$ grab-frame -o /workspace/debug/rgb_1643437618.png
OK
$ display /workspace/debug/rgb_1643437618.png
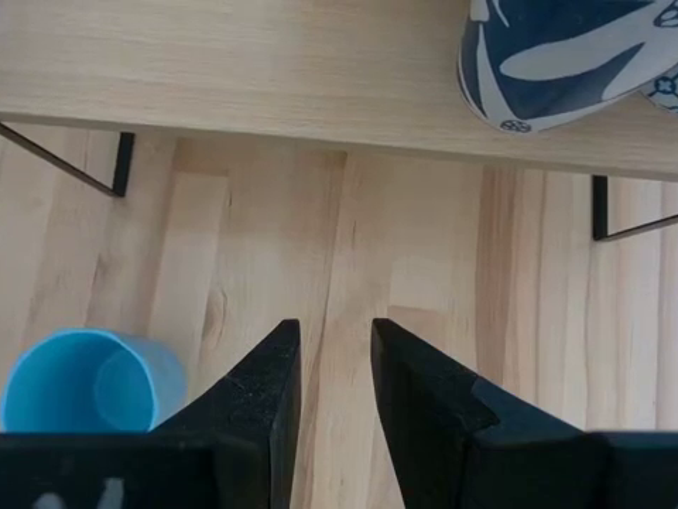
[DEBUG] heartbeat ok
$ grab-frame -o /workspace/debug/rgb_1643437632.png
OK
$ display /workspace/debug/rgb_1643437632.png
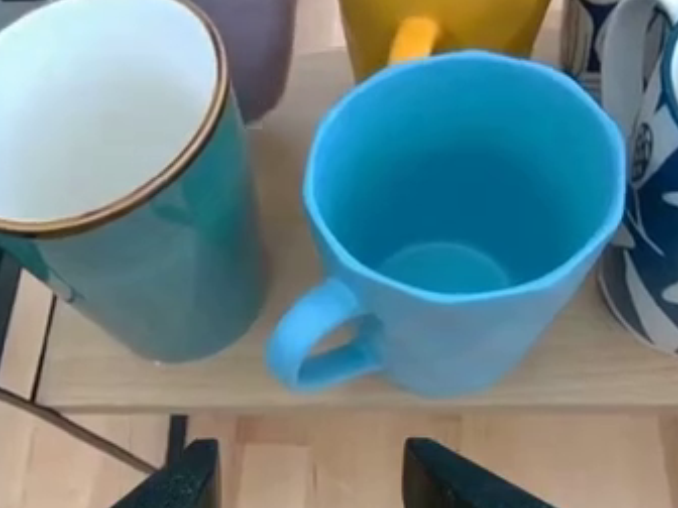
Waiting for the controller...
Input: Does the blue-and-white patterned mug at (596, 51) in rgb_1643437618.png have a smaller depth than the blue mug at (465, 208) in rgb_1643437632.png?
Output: yes
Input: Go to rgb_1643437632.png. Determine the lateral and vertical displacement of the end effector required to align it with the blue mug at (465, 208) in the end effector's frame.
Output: right: 2.9 inches / up: 0.6 inches
